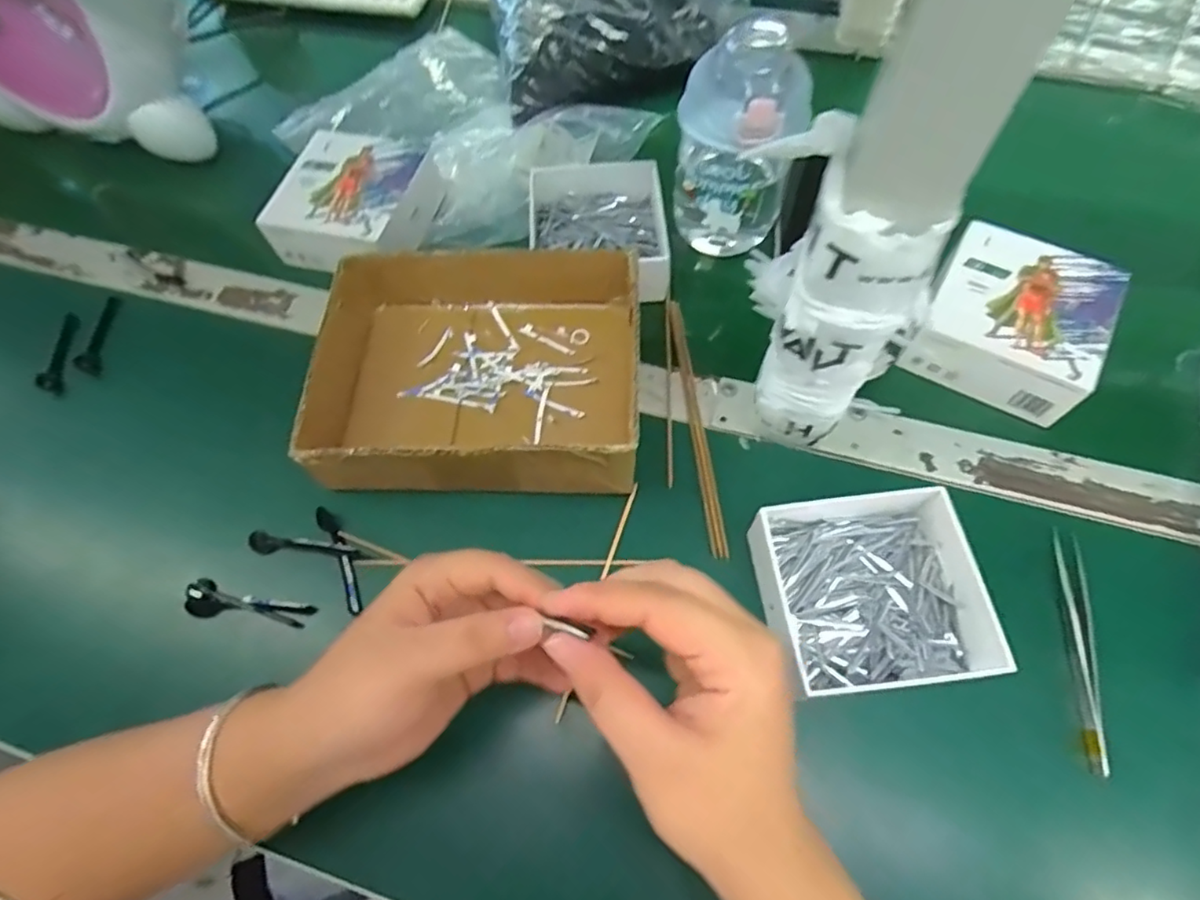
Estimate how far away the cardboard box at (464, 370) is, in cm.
40.0
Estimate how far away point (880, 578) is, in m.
0.311
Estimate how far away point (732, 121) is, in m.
0.374
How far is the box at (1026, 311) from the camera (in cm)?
40.8
